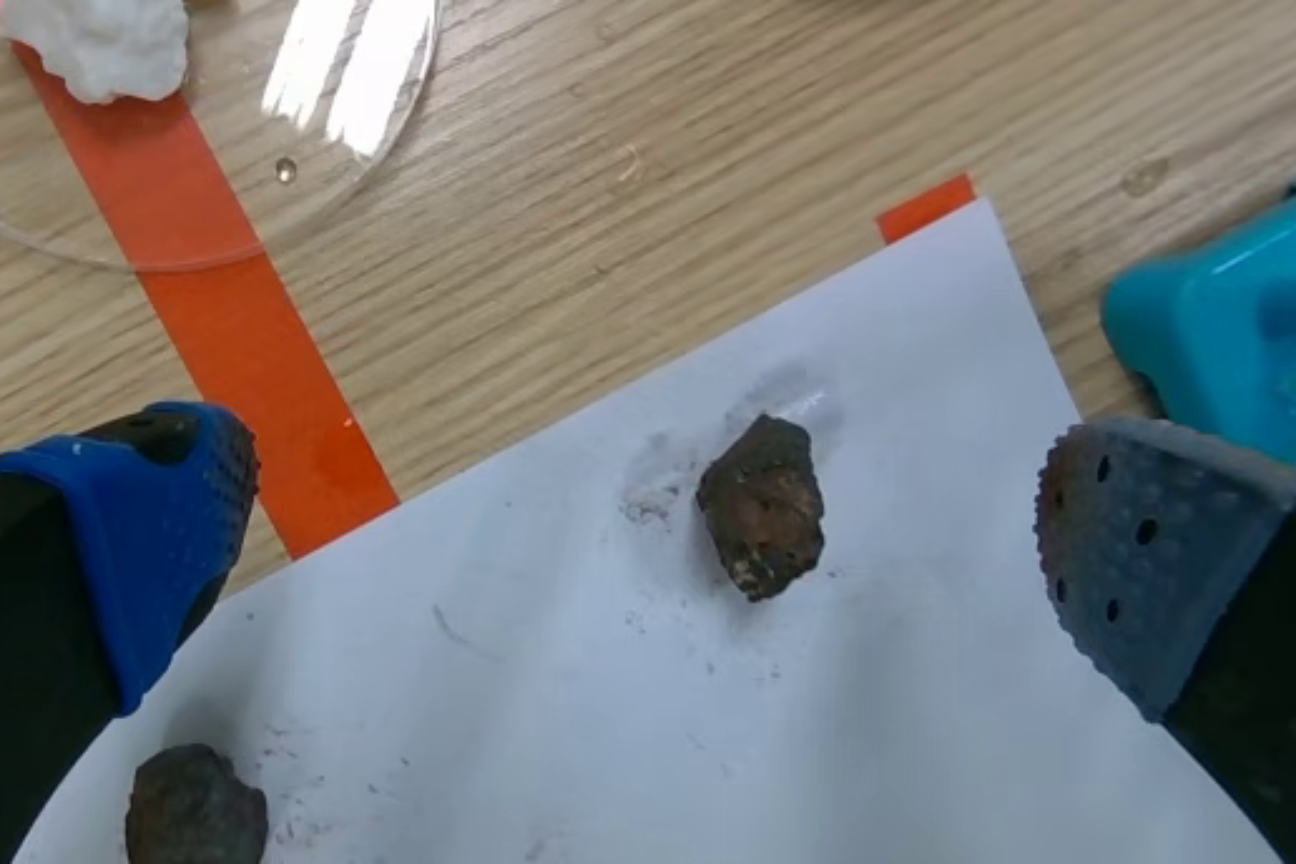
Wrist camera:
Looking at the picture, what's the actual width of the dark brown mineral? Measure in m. 0.019 meters
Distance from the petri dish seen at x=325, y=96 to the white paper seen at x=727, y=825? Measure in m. 0.141 meters
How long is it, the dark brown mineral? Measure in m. 0.027 meters
